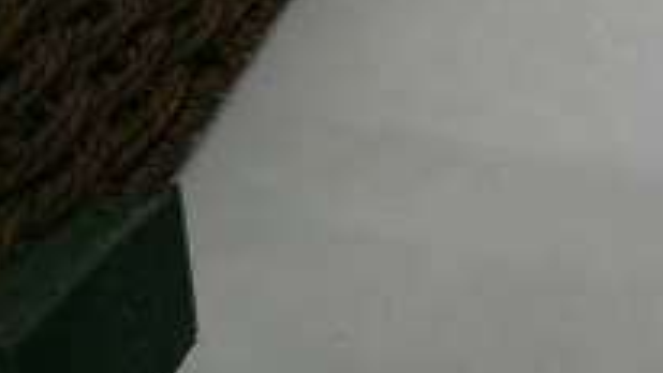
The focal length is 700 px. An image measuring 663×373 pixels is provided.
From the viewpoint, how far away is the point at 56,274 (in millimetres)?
70

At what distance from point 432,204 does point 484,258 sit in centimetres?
1.8

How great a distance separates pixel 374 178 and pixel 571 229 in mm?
46

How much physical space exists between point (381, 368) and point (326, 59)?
0.310ft

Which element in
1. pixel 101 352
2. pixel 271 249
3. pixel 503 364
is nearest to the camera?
pixel 101 352

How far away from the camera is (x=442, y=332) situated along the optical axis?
0.130 meters

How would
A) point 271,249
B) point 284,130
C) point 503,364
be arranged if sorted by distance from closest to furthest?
point 503,364, point 271,249, point 284,130

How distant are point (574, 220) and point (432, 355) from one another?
42 mm

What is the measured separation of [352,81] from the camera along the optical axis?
18.4cm

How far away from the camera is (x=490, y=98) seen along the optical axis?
170 mm

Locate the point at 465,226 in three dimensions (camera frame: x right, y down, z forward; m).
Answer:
(0.029, 0.009, 0.145)

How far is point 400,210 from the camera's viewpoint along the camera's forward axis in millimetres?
152

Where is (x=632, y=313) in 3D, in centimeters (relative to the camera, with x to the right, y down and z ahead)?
(5.6, 2.4, 12.4)

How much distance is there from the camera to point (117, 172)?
0.153 metres

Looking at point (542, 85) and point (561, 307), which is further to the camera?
point (542, 85)

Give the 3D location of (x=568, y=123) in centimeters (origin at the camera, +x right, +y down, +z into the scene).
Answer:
(5.7, -1.5, 16.0)

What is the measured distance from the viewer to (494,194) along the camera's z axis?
0.491 feet

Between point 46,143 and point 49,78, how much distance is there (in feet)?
0.038

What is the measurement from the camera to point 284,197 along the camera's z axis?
16.1 centimetres

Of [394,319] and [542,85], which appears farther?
[542,85]

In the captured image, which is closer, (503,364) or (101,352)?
(101,352)

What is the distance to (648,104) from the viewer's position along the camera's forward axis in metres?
0.159

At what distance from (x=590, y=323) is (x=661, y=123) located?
0.058 metres
